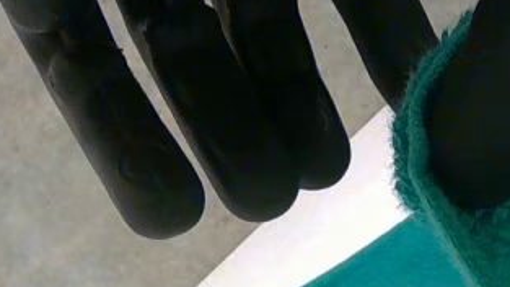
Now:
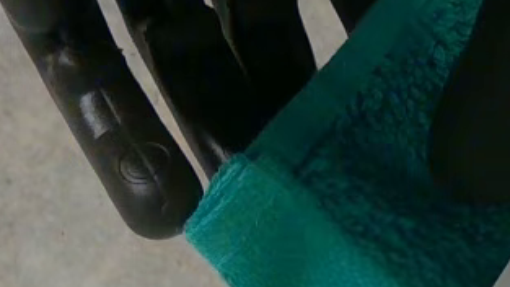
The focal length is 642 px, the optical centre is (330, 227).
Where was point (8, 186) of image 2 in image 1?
[15, 153]
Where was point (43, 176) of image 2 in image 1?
[46, 152]
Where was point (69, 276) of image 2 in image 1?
[42, 239]
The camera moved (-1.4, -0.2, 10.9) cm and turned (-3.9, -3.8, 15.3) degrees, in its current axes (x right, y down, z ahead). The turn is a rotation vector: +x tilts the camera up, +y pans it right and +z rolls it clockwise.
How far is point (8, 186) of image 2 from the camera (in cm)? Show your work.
In image 1: (15, 153)
Lens distortion: small
Without the rotation = (15, 153) rotated by (3.9, 3.8, -15.3) degrees = (50, 190)
Disparity in x = 50 - 8 = 42 px
Pixels from centre = 50 - 330 = -280 px
Depth = (focal length · move right - pixels from centre · move ahead) / disparity = (642 · (-1.4) - (-280) · 10.9) / 42 = (-898.8 - (-3052)) / 42 = 2153.2 / 42 = 51.3 cm
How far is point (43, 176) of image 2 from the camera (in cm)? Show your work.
In image 1: (46, 152)
Lens distortion: small
Without the rotation = (46, 152) rotated by (3.9, 3.8, -15.3) degrees = (78, 181)
Disparity in x = 78 - 43 = 35 px
Pixels from centre = 78 - 330 = -252 px
Depth = (focal length · move right - pixels from centre · move ahead) / disparity = (642 · (-1.4) - (-252) · 10.9) / 35 = (-898.8 - (-2746.8)) / 35 = 1848 / 35 = 52.8 cm
